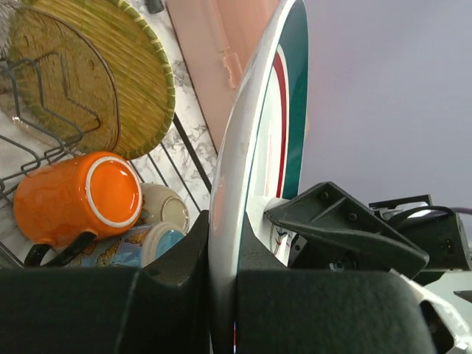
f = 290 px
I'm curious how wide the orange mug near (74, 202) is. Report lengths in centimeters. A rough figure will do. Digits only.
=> 8
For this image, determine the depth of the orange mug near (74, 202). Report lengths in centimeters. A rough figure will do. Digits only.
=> 25
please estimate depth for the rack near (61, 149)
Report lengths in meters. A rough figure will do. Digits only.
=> 0.33
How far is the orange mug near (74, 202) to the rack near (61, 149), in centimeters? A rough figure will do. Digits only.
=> 12
